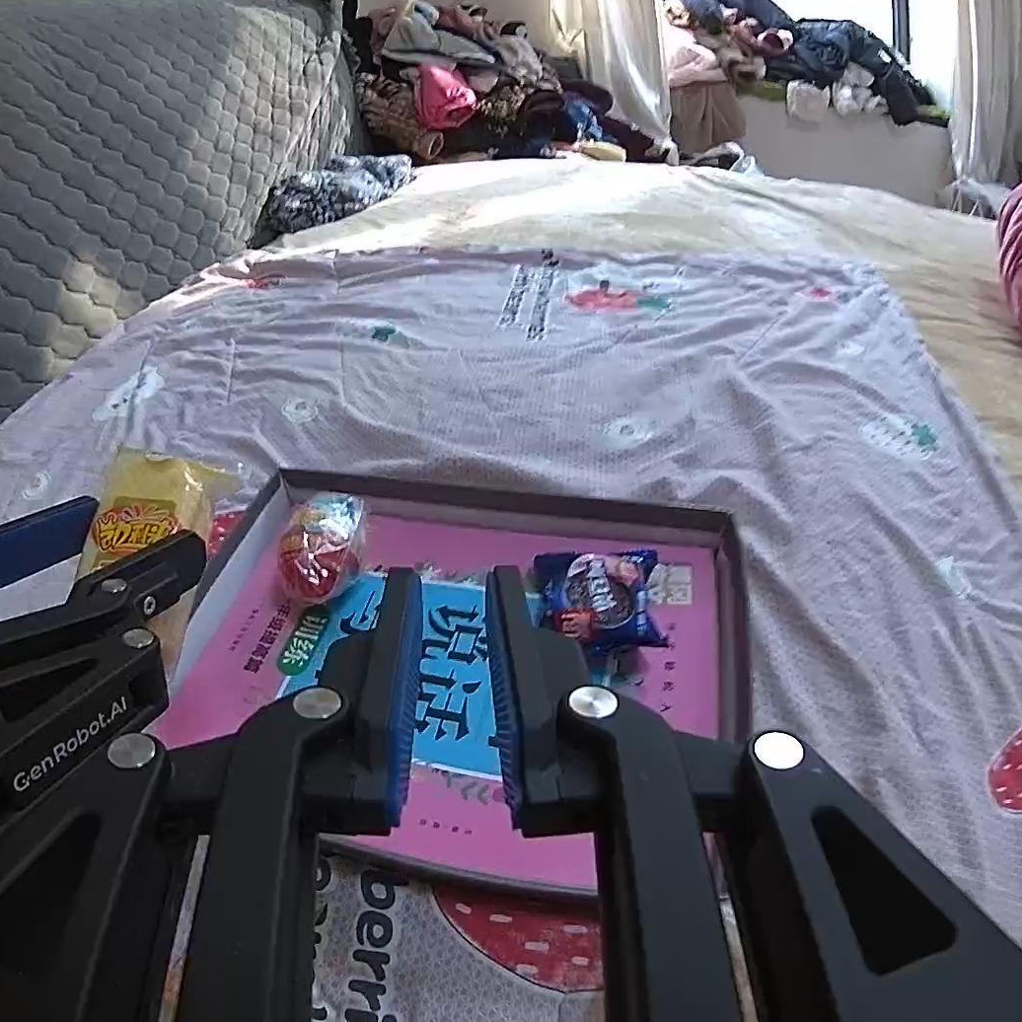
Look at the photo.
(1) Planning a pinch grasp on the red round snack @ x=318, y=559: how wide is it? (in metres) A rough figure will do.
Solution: ~0.05 m
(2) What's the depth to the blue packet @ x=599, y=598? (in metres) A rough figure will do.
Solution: ~0.30 m
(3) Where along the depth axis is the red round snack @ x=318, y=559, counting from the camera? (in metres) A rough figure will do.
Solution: ~0.32 m
